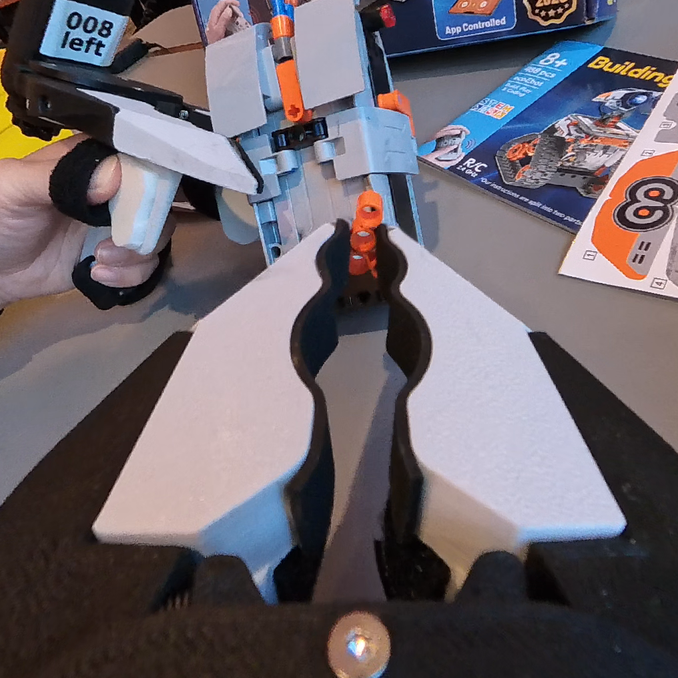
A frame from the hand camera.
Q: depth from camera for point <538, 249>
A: That's 222 millimeters.
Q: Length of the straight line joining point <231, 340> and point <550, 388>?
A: My estimate is 53 millimeters.
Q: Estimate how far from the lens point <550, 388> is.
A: Maybe 83 millimeters.
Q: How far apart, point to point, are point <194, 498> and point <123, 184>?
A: It's about 184 millimeters.
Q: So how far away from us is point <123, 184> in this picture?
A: That's 219 millimeters.
